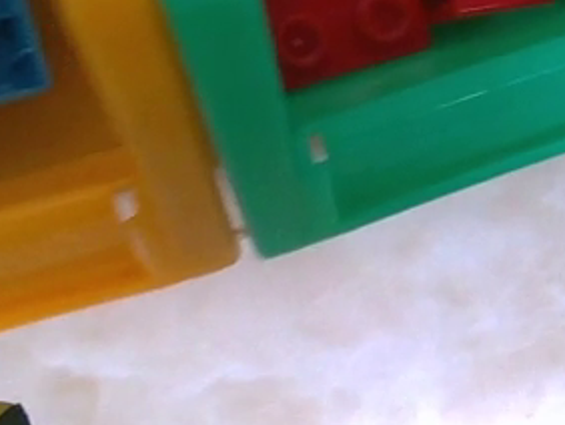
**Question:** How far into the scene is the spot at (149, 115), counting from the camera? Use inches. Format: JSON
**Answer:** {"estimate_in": 4.0}

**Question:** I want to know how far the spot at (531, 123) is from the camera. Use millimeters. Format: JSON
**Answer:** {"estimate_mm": 131}

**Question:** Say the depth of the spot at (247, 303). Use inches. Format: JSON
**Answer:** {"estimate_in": 6.8}

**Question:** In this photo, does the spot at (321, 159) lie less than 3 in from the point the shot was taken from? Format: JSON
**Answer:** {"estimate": false}

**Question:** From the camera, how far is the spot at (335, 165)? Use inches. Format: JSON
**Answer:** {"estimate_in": 4.9}

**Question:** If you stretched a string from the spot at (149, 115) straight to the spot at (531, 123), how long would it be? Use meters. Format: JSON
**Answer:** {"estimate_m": 0.067}

